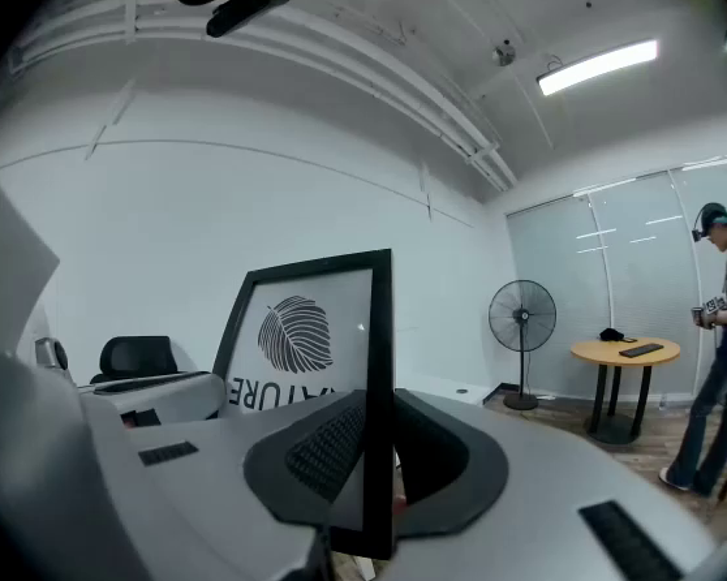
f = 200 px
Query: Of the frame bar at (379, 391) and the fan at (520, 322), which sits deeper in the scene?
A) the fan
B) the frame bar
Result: A
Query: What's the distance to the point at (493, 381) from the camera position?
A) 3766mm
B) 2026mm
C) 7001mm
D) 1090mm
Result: B
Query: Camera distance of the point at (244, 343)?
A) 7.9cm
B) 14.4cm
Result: B
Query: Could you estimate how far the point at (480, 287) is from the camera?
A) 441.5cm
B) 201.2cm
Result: B
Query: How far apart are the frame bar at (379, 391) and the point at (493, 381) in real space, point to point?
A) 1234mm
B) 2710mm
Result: B
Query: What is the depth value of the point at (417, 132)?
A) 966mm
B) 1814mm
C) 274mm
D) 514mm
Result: B
